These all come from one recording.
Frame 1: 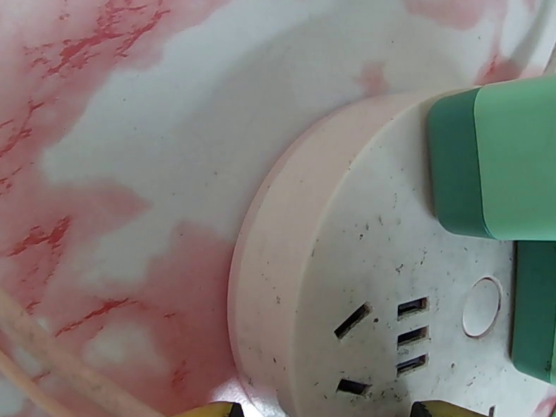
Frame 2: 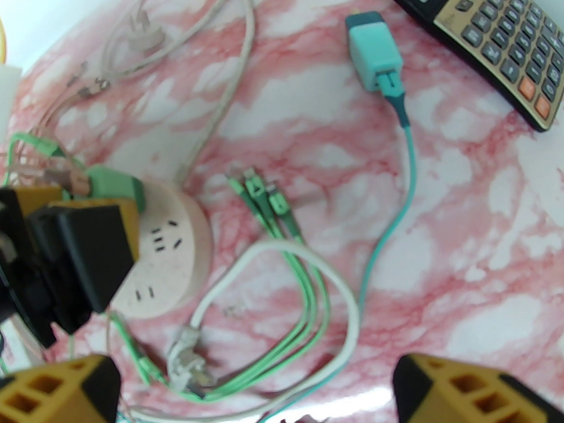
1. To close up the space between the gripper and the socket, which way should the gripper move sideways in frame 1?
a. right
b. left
a
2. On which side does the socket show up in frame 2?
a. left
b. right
a
